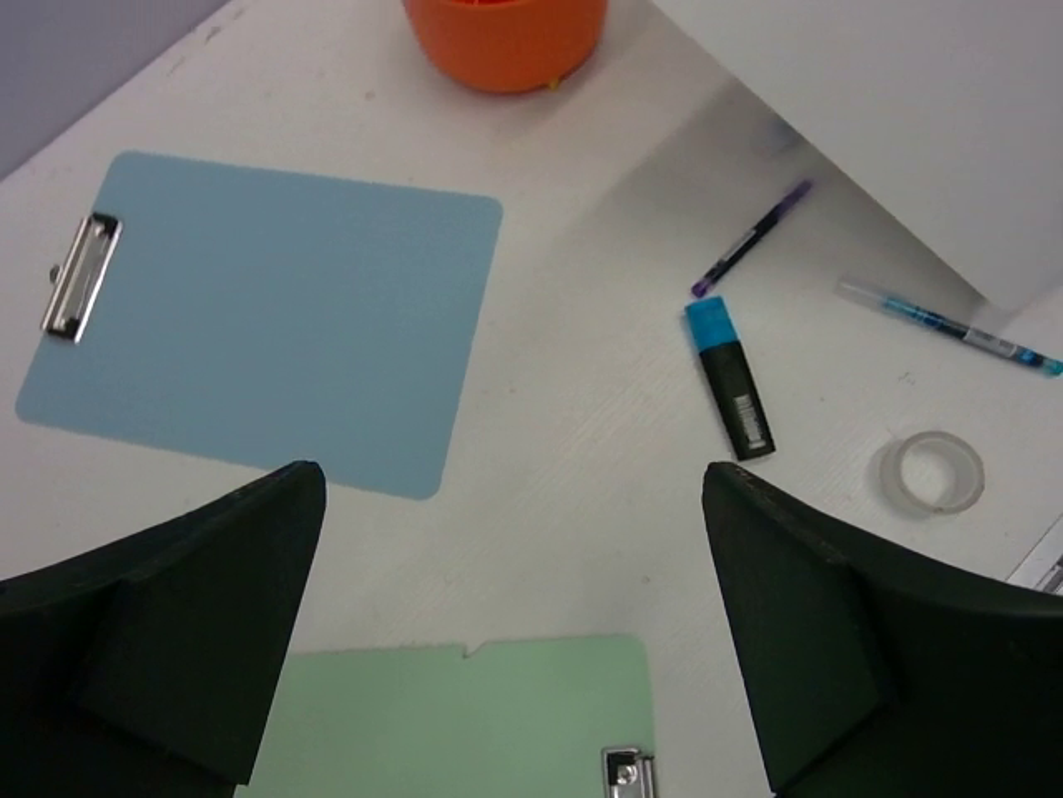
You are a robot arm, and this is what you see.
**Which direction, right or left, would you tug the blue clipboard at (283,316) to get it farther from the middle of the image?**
left

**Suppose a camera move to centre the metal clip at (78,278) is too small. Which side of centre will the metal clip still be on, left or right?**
left

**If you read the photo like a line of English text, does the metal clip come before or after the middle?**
before

